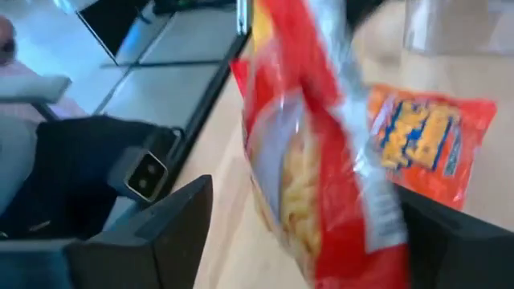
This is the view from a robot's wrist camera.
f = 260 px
[INFO] fingertips → the packet near <309, 201>: 0.038 meters
